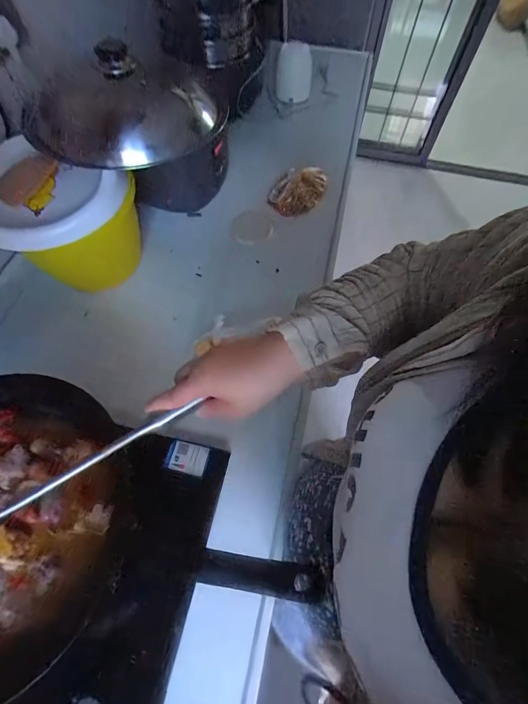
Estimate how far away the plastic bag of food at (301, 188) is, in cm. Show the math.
Edge pixels: (269, 192), (325, 191)
Real span ~ 12.8 cm
Span in pixels = sqrt((325 - 269)**2 + (192 - 191)**2) = 56 px
Focal length ~ 350 px
Distance = focal length * real span / span in pixels = 350 * 12.8 / 56 = 80.0 cm
